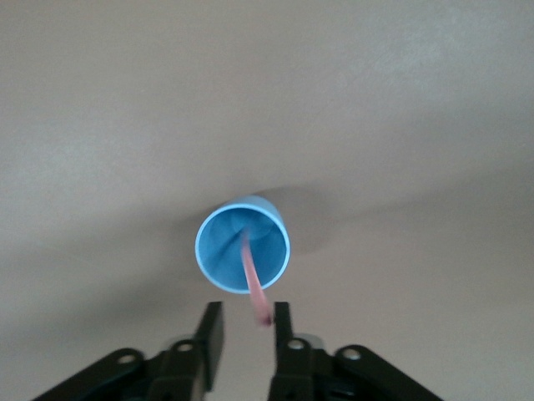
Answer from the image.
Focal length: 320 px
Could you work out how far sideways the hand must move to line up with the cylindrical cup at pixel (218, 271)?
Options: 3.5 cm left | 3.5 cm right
3.5 cm left
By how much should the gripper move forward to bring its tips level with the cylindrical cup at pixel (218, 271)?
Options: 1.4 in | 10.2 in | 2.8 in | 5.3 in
5.3 in
